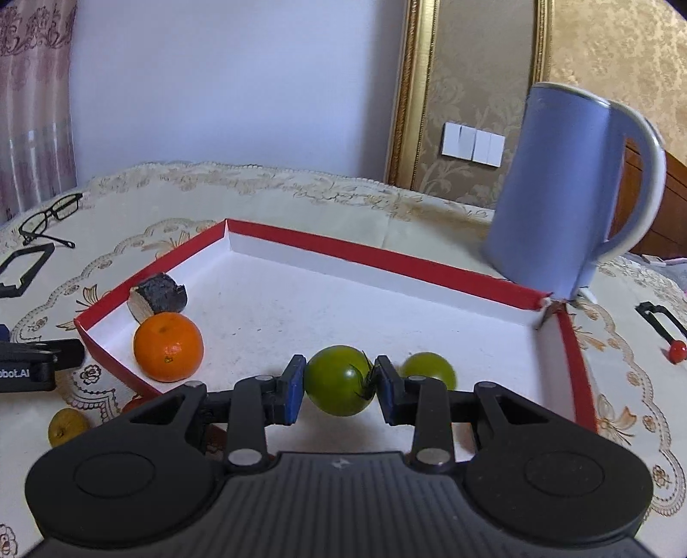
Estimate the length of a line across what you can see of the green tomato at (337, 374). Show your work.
True size ~ 3.0 cm
Opposite edges: (335, 345), (340, 416)
Size in pixels = sqrt((340 - 335)**2 + (416 - 345)**2) = 71 px
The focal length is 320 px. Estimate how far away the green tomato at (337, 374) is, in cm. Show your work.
Distance from the camera = focal length * true size / size in pixels = 320 * 3.0 / 71 = 13.5 cm
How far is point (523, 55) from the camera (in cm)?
58.9
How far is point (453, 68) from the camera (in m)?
0.647
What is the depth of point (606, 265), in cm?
41.3
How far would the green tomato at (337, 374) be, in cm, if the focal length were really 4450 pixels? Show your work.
Distance from the camera = focal length * true size / size in pixels = 4450 * 3.0 / 71 = 188.0 cm
